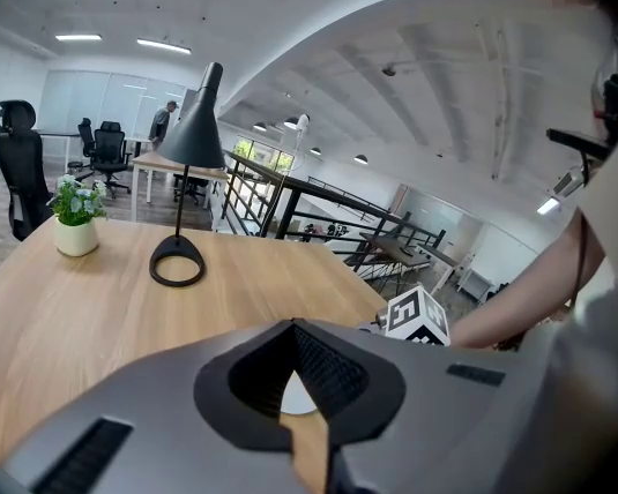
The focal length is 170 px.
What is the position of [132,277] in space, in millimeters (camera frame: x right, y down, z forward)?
(-391, 80, 276)

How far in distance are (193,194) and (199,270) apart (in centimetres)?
277.9

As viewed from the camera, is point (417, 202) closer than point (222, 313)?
No

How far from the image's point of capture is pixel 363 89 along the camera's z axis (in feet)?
9.53

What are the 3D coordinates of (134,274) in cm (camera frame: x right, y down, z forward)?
(-39.6, 7.4, 28.6)

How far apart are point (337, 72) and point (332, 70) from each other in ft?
0.46

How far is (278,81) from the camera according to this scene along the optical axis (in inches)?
129.86

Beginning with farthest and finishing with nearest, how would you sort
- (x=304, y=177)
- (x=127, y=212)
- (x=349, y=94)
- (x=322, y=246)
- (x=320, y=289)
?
(x=304, y=177)
(x=349, y=94)
(x=127, y=212)
(x=322, y=246)
(x=320, y=289)

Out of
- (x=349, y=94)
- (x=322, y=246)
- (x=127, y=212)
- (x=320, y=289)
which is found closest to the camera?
(x=320, y=289)

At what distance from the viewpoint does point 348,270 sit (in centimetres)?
79.1

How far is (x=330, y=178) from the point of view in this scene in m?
6.59

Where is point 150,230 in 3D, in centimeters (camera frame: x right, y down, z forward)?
(-51.0, -4.4, 42.9)

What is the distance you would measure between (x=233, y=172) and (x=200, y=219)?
803mm

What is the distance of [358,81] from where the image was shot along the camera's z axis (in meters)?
2.69

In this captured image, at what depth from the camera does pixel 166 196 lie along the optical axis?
7.266ft

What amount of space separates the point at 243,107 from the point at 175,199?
4783mm

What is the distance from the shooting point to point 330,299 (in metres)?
0.55

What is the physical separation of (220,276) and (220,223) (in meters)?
1.87

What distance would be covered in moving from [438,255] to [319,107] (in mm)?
4923

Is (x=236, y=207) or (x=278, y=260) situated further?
(x=236, y=207)

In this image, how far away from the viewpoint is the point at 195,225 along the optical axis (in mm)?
1899

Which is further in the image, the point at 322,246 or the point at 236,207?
the point at 236,207

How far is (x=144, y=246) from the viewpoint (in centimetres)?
36.7
